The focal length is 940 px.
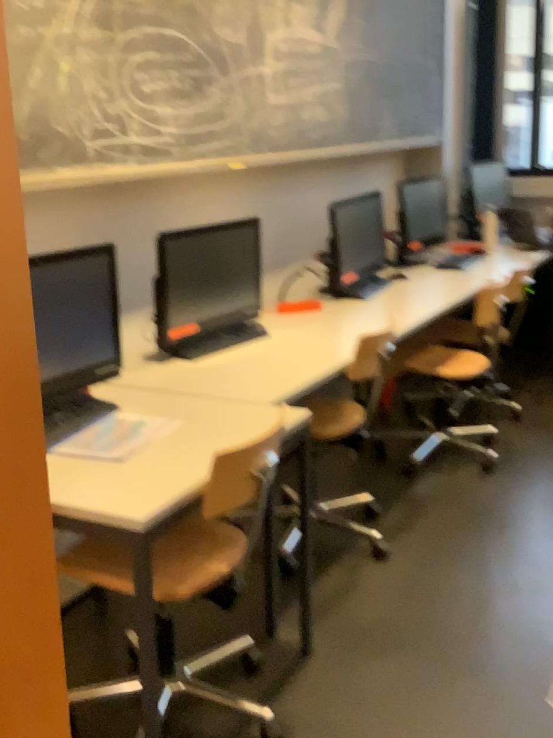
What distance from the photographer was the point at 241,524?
2.49 metres

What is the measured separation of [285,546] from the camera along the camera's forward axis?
8.90 ft

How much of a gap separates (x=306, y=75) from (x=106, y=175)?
147cm

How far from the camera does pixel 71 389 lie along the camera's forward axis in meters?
2.64

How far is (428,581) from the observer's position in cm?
308

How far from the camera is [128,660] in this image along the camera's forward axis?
213 cm

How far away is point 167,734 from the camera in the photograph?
7.60 ft

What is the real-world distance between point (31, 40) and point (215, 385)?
1128mm

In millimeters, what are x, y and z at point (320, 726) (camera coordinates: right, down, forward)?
(109, 898, 2388)

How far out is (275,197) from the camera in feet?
14.8

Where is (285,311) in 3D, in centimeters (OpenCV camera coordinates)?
(3, -23, 372)

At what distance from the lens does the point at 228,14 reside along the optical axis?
3.55 metres

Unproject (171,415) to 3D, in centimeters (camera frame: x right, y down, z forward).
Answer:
(-28, 12, 247)

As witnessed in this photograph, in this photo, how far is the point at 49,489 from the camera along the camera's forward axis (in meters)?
2.02

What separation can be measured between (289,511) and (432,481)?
4.41 feet

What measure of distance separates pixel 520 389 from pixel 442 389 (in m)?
0.69

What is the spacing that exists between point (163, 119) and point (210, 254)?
0.50 m

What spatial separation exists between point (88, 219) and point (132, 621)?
5.50ft
